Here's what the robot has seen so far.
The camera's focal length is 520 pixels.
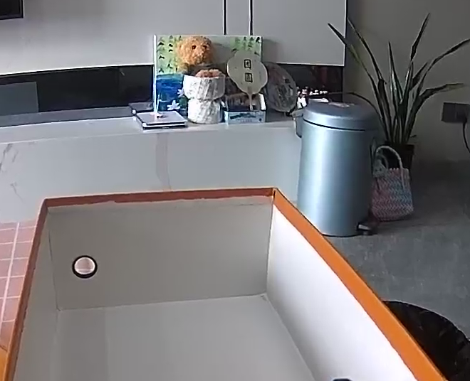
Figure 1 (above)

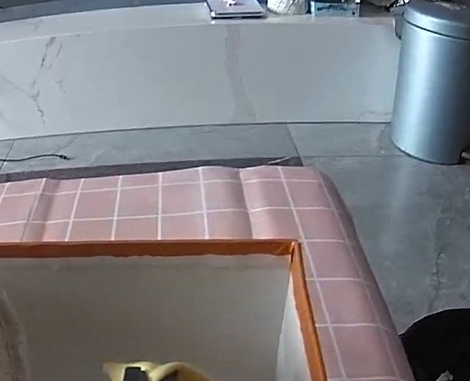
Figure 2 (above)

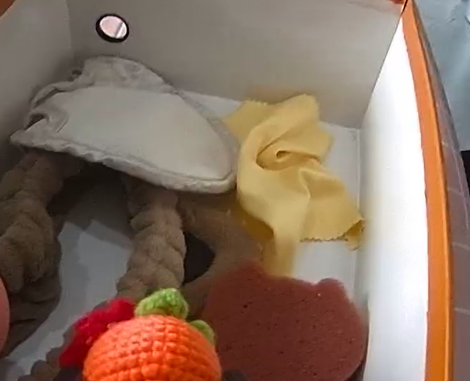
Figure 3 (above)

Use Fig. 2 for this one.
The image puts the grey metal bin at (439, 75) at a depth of 4.2 feet.
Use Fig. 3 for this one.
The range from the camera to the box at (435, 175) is 0.7 feet.
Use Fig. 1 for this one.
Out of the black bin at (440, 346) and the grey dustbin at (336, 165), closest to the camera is the black bin.
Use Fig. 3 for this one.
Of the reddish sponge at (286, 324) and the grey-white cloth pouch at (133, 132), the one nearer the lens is the reddish sponge.
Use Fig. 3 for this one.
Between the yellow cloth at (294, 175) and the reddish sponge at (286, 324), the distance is 0.3 feet.
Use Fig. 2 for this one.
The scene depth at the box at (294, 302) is 0.8 feet.
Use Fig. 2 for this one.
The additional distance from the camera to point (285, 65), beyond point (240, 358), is 3.9 feet.
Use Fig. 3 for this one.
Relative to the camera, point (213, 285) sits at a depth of 0.8 feet.
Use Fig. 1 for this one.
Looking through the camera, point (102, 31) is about 5.8 feet away.
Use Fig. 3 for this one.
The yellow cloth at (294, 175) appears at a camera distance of 1.0 feet.
